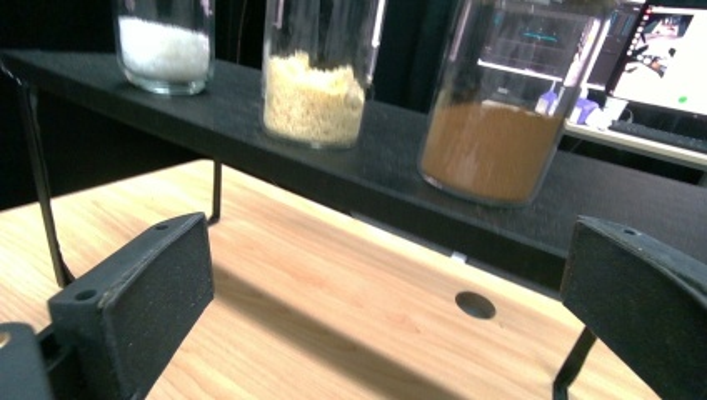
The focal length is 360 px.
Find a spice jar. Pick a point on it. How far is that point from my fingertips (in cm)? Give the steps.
Where the fingertips would meet: pixel (381, 221), depth ≈ 11.2 cm
Spice jar: pixel (524, 45), depth ≈ 13.1 cm
Forward = object depth − fingertip depth = 13.1 − 11.2 = 1.9 cm
Right of the fingertips ≈ 5.4 cm
Down from the fingertips ≈ -6.3 cm
Straight-line distance = √(forward² + right² + down²) = √(1.9² + 5.4² + (-6.3)²) = 8.5 cm
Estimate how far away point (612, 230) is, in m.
0.078
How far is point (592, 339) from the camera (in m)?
0.319
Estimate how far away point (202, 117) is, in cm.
20.6
